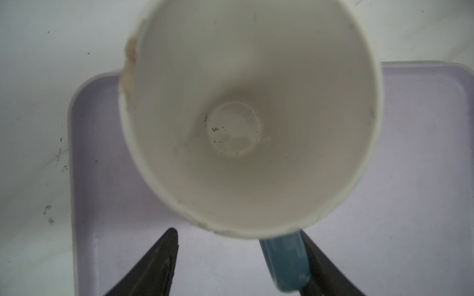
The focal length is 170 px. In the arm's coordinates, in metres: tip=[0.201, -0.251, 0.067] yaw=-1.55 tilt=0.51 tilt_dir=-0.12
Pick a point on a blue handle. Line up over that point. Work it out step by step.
Blue handle: at (284, 258)
Where the gripper would land: (227, 206)
Offset right in the picture ≈ 0.019 m
Offset up in the picture ≈ 0.007 m (measured in the arm's xy plane; from this camera angle, the point appears below the landing spot)
Picture right, in the arm's axes = (cos(yaw), sin(yaw)) = (cos(-1.55), sin(-1.55)) = (0.021, -1.000)
Picture up, in the arm's axes = (-sin(yaw), cos(yaw)) = (1.000, 0.021)
Move = offset right * picture right + offset up * picture up = 0.019 * (0.021, -1.000) + 0.007 * (1.000, 0.021) = (0.007, -0.019) m
Goal = tip + move = (0.201, -0.251) + (0.007, -0.019) = (0.208, -0.270) m
Distance to move = sqrt(0.007^2 + (-0.019)^2) = 0.02025 m
Lined up to begin with (within 0.02 m)? 0.02025 >= 0.02, so no
